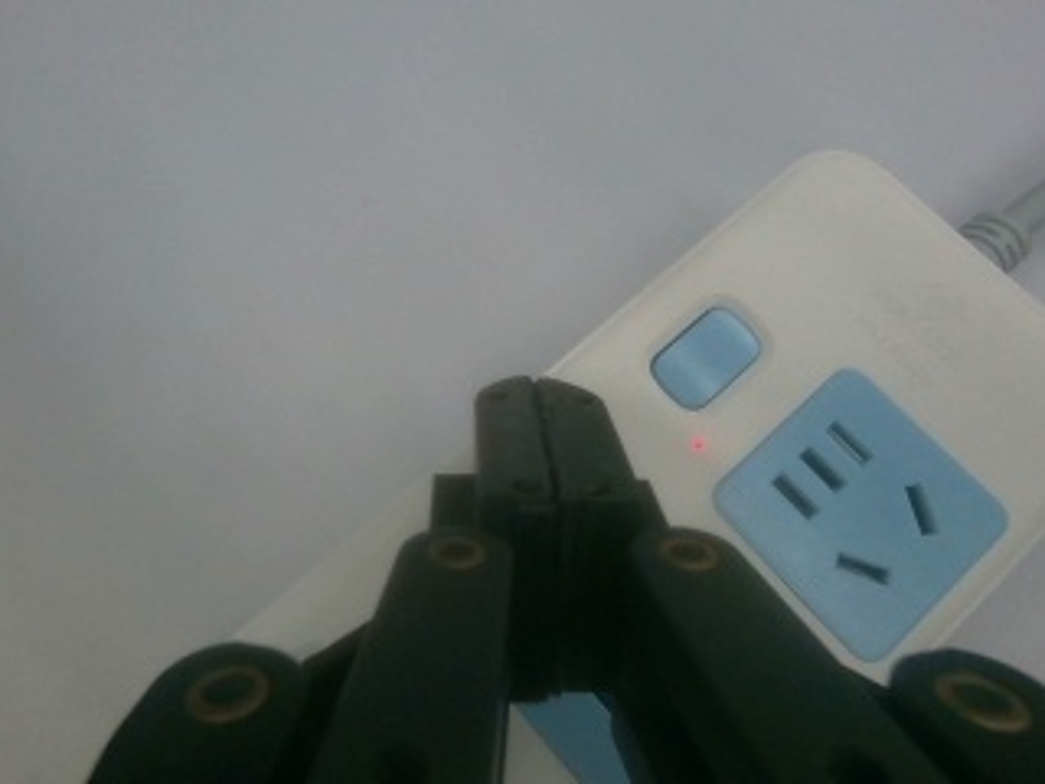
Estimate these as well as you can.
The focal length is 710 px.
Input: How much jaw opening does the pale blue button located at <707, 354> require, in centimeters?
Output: 1.1 centimeters
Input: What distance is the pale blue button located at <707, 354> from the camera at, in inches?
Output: 4.6 inches
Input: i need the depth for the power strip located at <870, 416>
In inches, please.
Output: 4.5 inches
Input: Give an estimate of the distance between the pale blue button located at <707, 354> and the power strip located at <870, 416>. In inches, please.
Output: 1.1 inches
